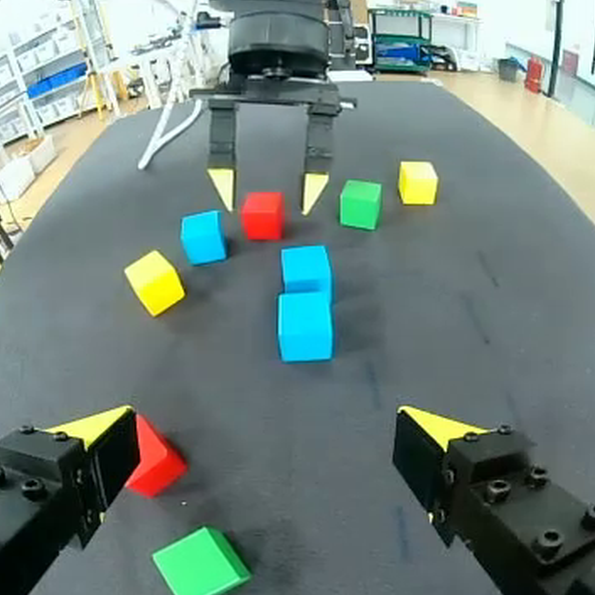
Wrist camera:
Operator: If a vertical line is drawn on the image halfway between the blue cube at [203, 231] and the green cube at [359, 203], is the blue cube at [203, 231] to its left or right?
Robot: Left.
Operator: Assuming the lens faces north, is the yellow cube at [154, 278] west or east of the green cube at [359, 203]?
Robot: West.
Operator: Would the blue cube at [203, 231] be left of centre in a horizontally flipped copy of this image?
Robot: No.
